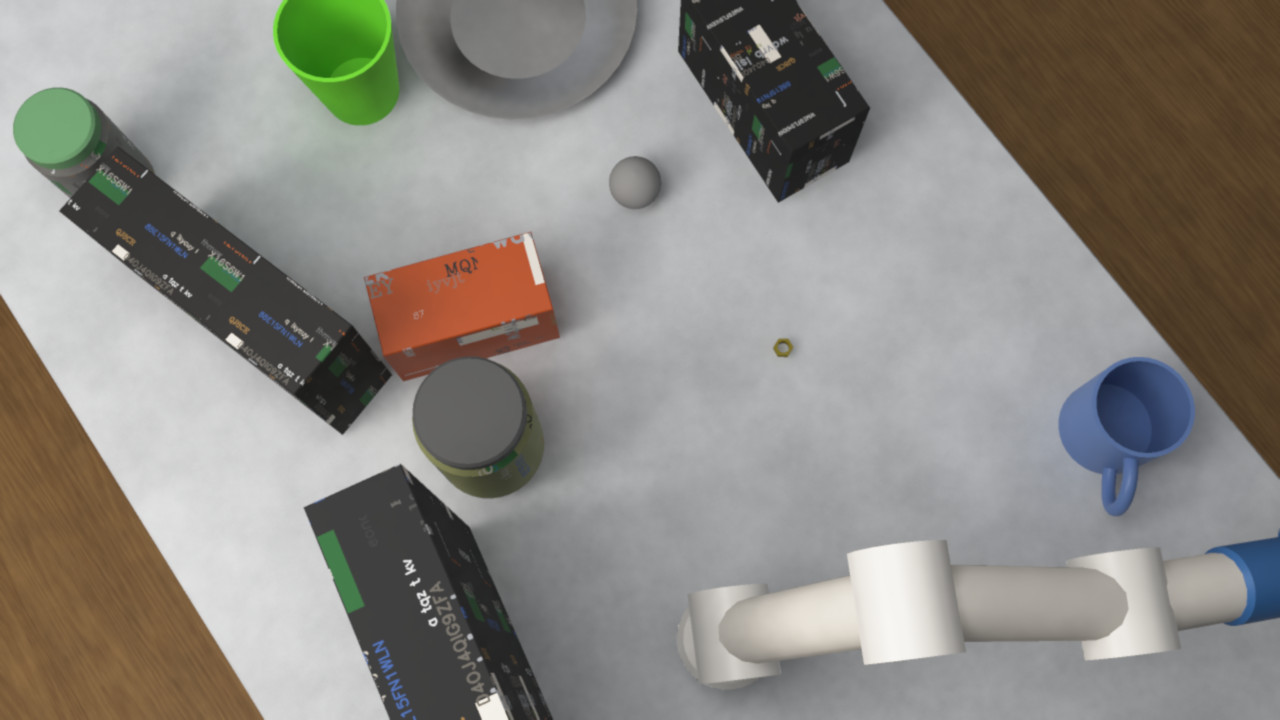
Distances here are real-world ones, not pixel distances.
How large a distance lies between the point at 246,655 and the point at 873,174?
0.587 m

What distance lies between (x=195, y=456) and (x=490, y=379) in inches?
10.49

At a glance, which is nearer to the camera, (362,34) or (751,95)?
(751,95)

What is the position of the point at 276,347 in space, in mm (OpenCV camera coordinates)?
(-233, -8, 863)

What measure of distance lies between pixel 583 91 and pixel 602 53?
0.122 ft

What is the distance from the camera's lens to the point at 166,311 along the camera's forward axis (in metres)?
1.017

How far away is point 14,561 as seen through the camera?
180.6 cm

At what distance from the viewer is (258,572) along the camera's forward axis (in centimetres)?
97.0

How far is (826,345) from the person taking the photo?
100.9cm

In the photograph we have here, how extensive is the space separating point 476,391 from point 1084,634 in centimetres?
39.5

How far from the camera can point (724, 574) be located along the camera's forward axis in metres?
0.969

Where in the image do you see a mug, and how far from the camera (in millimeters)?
(1131, 417), 991 millimeters

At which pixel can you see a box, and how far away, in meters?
[462, 306], 0.934 meters

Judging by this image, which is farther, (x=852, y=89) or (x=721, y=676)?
(x=852, y=89)

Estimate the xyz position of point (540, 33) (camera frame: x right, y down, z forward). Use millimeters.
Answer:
(-79, -259, 1066)

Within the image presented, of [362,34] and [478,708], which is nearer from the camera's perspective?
[478,708]

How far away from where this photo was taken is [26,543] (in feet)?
5.942

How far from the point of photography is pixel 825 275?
1022mm

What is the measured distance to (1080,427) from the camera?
3.106ft
